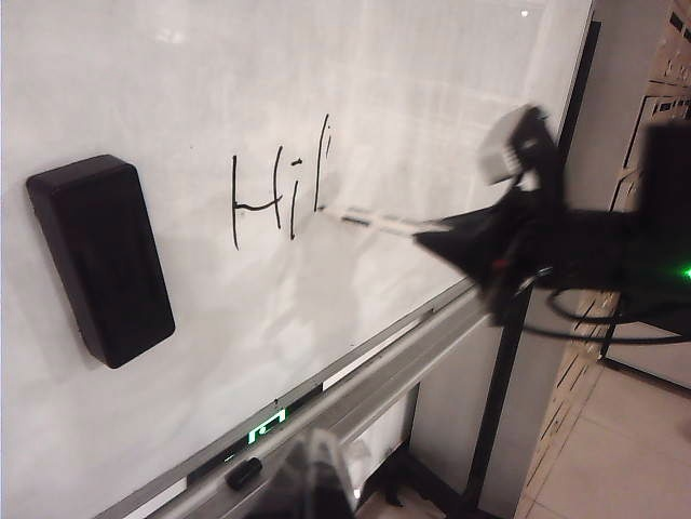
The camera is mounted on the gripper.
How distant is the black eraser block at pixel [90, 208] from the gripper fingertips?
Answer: 0.223 m
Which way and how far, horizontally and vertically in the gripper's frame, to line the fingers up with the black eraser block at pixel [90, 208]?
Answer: left by 0.133 m, down by 0.023 m
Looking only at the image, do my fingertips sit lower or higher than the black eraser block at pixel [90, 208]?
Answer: lower
